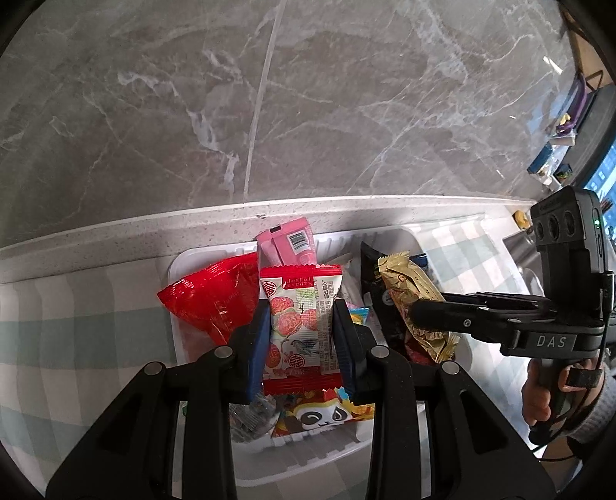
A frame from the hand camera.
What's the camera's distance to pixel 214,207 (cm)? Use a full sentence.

Looking through the camera, pixel 214,207 is about 18.8 cm away.

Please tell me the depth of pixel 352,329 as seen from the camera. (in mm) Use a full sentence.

Along the camera's viewing axis, pixel 352,329 is 96 mm out.

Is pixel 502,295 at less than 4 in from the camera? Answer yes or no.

No

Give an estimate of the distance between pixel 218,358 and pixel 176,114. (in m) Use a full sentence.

The direct distance between pixel 218,358 and pixel 176,114 works out to 0.131 m.

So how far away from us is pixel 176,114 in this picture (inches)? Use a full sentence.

The estimated depth of pixel 176,114 from the camera is 4.3 in.

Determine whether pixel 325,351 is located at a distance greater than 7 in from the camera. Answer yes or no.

No

